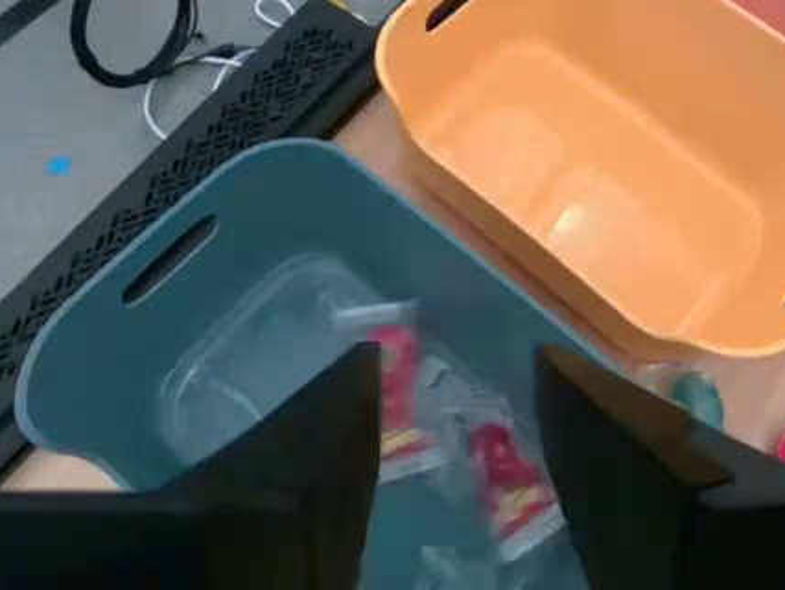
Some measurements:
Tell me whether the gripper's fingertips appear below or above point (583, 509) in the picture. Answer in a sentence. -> In the picture, the gripper's fingertips are above point (583, 509).
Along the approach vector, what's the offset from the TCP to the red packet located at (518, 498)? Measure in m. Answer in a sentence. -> Ignoring sideways offset, the red packet located at (518, 498) is ahead of the fingertips along the tool axis by 0.105 meters.
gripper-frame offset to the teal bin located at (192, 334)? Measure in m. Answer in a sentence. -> In the end effector's own frame, reaching the teal bin located at (192, 334) takes a move of 0.109 meters left, 0.064 meters down and 0.140 meters forward.
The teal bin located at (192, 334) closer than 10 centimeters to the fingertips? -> No.
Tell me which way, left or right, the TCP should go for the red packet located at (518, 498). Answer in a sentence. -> Compared with the jaws, the red packet located at (518, 498) is off to the right.
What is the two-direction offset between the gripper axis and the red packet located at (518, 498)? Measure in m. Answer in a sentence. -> To center the red packet located at (518, 498) on the tool axis, the gripper moves 0.032 meters right and 0.122 meters down.
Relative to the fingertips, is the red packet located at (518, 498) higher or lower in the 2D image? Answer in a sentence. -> The red packet located at (518, 498) is lower in the 2D image.
